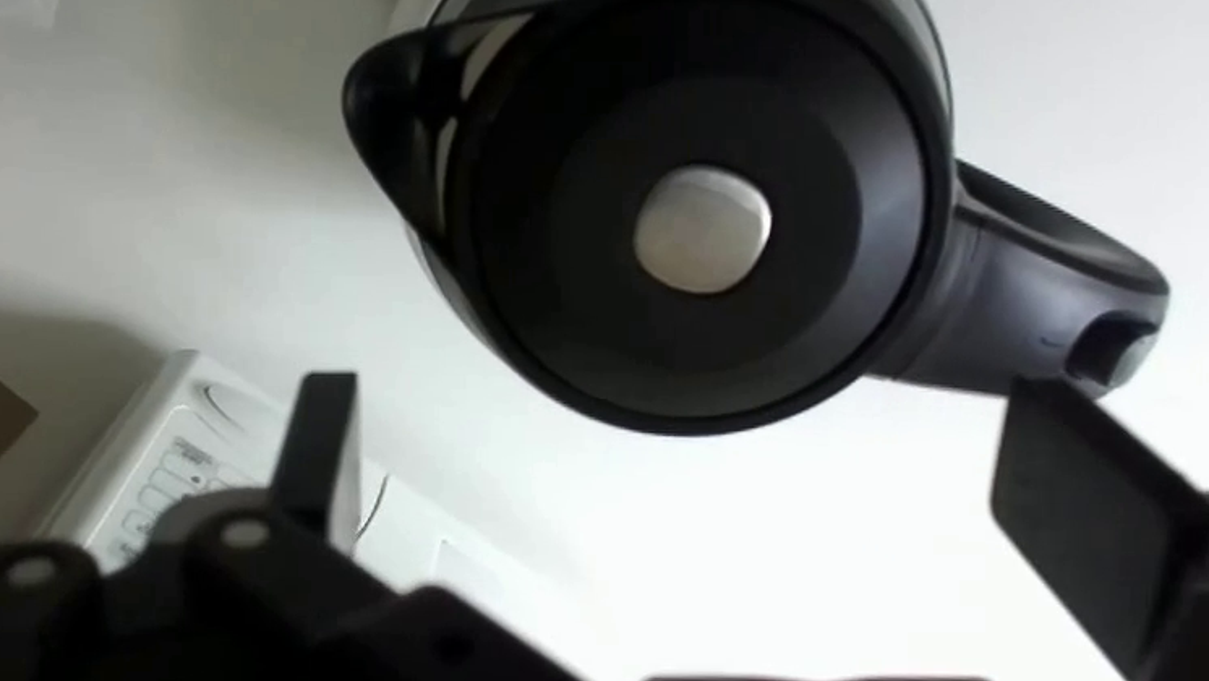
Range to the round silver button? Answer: The image puts the round silver button at a depth of 24.1 cm.
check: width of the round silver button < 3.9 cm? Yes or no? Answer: yes
